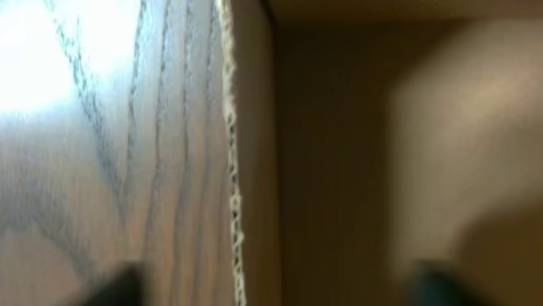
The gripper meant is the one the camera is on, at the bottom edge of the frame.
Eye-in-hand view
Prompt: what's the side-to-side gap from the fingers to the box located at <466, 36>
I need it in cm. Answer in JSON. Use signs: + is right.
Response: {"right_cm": 6.8}

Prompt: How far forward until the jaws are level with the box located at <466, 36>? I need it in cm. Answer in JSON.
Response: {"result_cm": 8.6}

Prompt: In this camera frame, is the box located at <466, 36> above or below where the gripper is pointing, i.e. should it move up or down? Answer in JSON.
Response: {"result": "up"}

